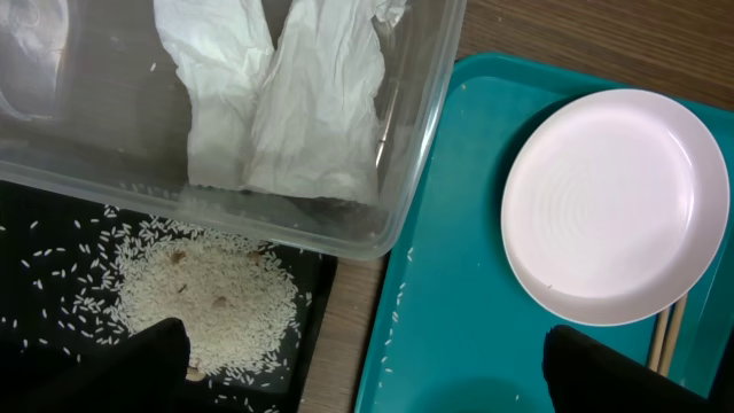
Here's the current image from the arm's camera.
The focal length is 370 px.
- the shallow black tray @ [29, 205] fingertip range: 314 millimetres.
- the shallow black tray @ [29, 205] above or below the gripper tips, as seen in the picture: Above.
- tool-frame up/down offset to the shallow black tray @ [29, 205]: Down by 48 millimetres.
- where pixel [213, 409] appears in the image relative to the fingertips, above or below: Below.
